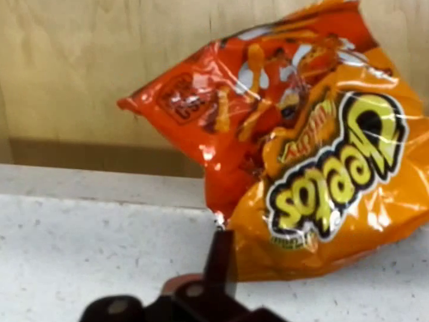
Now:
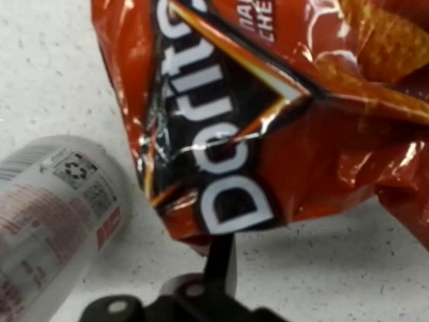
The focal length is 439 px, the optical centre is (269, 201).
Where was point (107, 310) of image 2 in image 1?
on the gripper
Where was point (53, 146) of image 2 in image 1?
out of view
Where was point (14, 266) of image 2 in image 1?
out of view
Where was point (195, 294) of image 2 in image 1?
on the gripper
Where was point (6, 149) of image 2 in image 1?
out of view
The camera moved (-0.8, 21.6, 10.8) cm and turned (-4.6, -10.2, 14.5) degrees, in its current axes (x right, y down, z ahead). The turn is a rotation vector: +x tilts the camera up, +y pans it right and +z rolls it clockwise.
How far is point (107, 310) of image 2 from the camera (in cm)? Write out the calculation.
In image 1: it moves with the camera, so can't triangulate
Estimated depth: about 10.6 cm
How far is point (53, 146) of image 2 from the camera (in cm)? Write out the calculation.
In image 1: out of view, so can't triangulate
Estimated depth: about 18.5 cm
